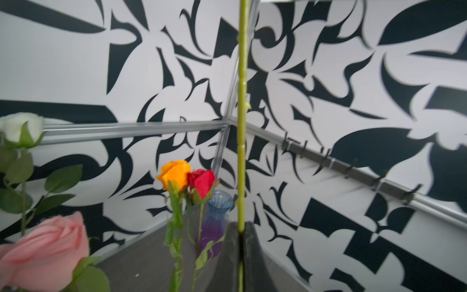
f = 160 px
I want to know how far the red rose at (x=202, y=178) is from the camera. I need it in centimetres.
29.8 cm
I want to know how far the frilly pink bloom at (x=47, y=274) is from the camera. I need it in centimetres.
13.4 cm
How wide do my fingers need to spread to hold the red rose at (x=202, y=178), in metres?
0.046 m
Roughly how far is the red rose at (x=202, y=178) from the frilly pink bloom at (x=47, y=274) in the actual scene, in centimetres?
19.1 cm
